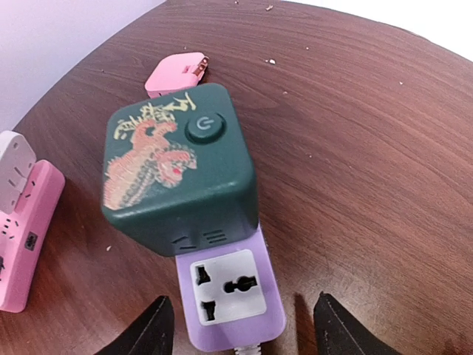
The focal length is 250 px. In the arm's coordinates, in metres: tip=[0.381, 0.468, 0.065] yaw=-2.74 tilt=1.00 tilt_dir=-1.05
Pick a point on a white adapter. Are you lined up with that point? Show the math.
White adapter: pixel (229, 296)
Spot straight below the gripper: (251, 311)
Error right in the picture ≈ -0.010 m
Error up in the picture ≈ 0.009 m
Picture right, in the arm's axes = (cos(yaw), sin(yaw)) = (cos(-2.74), sin(-2.74)) = (-0.920, -0.391)
Picture up, in the arm's axes = (-sin(yaw), cos(yaw)) = (0.391, -0.920)
Move = error right · picture right + error up · picture up = -0.010 · (-0.920, -0.391) + 0.009 · (0.391, -0.920) = (0.013, -0.004) m
New position = tip + move = (0.381, 0.468) + (0.013, -0.004) = (0.394, 0.464) m
Distance to move = √(0.013² + (-0.004)²) = 0.014 m
Lined up (within 0.02 m)? 0.014 < 0.02, so yes
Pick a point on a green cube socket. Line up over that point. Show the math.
Green cube socket: pixel (181, 194)
Spot straight below the gripper: (251, 311)
Error right in the picture ≈ -0.012 m
Error up in the picture ≈ 0.033 m
Picture right, in the arm's axes = (cos(yaw), sin(yaw)) = (cos(-2.74), sin(-2.74)) = (-0.920, -0.391)
Picture up, in the arm's axes = (-sin(yaw), cos(yaw)) = (0.391, -0.920)
Move = error right · picture right + error up · picture up = -0.012 · (-0.920, -0.391) + 0.033 · (0.391, -0.920) = (0.024, -0.026) m
New position = tip + move = (0.381, 0.468) + (0.024, -0.026) = (0.405, 0.442) m
Distance to move = √(0.024² + (-0.026)²) = 0.035 m
Already lined up (within 0.02 m)? 0.035 ≥ 0.02, so no
